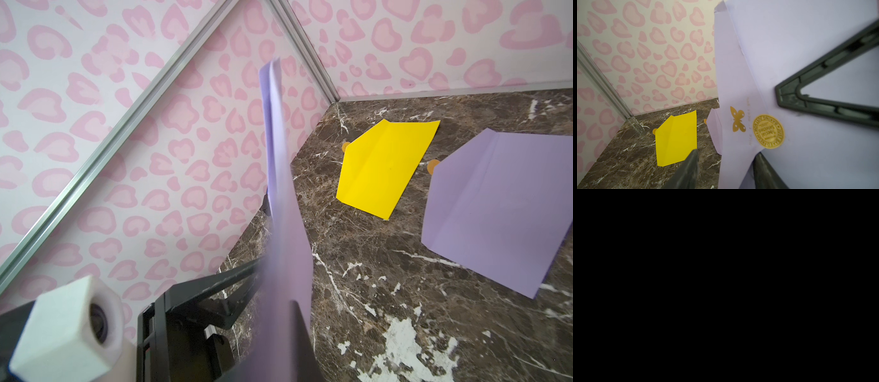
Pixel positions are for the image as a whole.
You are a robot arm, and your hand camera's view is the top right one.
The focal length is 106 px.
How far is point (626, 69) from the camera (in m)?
0.481
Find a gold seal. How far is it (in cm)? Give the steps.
Location: (768, 131)
Endpoints: (756, 138), (780, 123)
Size in pixels = √((780 − 756)² + (138 − 123)²) = 28 px
Actual size ≈ 2.1 cm
Distance from the camera = focal length × actual size ÷ size in pixels = 106 × 2.1 ÷ 28 = 8.0 cm
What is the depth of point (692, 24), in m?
0.445
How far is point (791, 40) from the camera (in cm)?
8.1
